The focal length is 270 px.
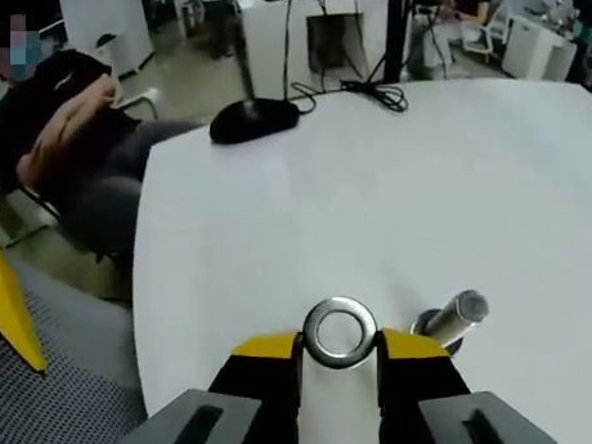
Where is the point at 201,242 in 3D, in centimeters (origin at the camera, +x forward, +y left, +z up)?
(23.1, 8.4, -1.8)

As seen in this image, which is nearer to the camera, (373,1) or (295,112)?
(295,112)

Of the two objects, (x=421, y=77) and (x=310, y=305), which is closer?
(x=310, y=305)

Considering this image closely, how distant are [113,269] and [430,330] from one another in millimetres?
1339

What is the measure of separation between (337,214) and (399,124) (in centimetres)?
16.5

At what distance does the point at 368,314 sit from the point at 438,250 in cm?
10.7

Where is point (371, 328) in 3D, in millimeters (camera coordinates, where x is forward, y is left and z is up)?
(122, -35, -52)

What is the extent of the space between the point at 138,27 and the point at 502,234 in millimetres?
5254

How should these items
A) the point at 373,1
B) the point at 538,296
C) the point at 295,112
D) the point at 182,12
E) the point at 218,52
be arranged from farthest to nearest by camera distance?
the point at 182,12
the point at 218,52
the point at 373,1
the point at 295,112
the point at 538,296

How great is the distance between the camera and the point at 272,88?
1912mm

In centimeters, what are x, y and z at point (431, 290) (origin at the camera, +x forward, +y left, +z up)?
(17.7, -9.7, -5.1)

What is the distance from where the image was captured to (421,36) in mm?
1563

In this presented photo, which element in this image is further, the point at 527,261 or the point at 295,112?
the point at 295,112

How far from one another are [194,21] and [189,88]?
236.0 centimetres

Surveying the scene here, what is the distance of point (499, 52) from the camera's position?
2164 millimetres

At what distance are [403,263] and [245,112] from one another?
0.797 ft

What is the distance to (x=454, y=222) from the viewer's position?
20.9 cm

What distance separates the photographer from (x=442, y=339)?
0.411ft

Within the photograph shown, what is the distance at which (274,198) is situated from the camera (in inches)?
9.87

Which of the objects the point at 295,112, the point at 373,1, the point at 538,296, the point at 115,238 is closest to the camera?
the point at 538,296

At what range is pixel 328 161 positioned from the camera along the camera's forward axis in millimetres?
274

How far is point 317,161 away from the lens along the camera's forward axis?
0.28m

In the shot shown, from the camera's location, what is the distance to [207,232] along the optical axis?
237 millimetres
